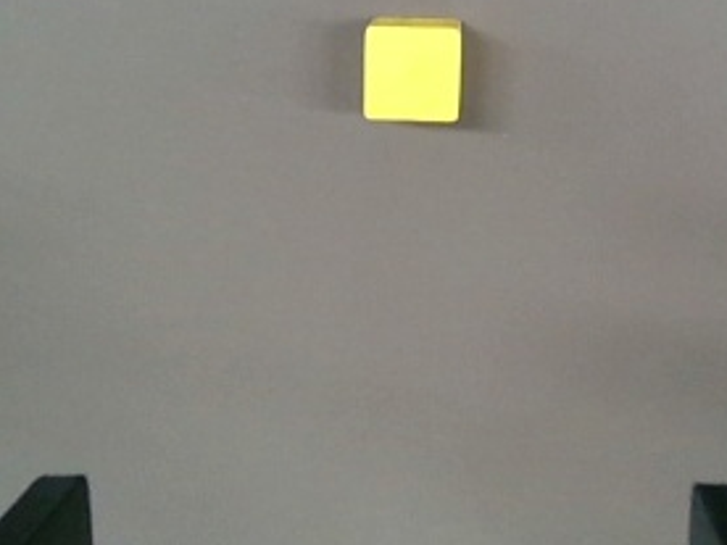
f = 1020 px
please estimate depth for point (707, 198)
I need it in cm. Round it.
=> 57
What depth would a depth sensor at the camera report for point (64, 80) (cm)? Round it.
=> 60
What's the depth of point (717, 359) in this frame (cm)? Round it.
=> 61
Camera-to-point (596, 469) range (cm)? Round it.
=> 64
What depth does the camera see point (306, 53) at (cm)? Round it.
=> 58
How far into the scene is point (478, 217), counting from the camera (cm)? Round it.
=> 60
